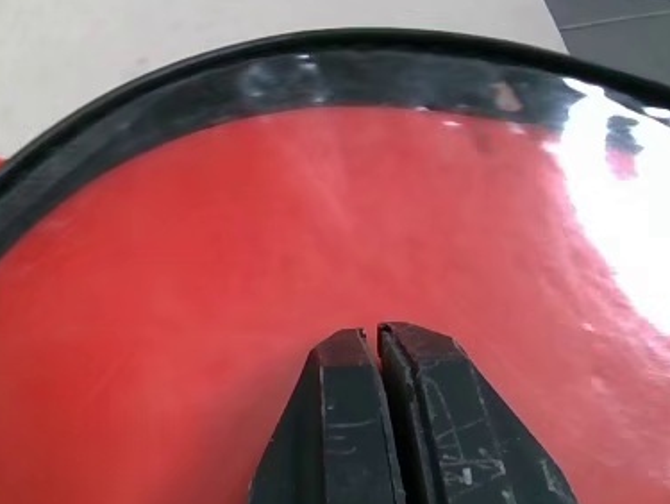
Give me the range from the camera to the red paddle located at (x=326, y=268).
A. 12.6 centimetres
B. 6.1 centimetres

A.

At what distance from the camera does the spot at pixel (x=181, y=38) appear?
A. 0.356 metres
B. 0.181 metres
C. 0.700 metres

B.

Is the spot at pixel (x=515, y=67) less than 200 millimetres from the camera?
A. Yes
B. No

A.

